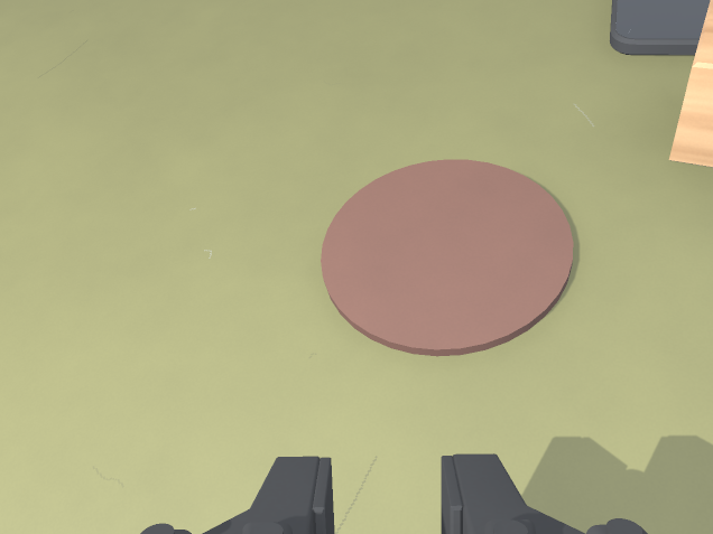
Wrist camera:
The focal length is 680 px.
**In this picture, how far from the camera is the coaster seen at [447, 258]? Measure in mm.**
about 242 mm

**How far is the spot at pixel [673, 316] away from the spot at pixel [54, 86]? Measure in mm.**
about 327 mm

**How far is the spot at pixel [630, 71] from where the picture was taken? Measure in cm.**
about 29.7 cm

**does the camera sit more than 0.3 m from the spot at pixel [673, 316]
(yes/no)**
no

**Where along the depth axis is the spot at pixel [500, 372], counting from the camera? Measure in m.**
about 0.214 m

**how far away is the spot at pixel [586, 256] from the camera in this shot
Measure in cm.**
about 23.7 cm

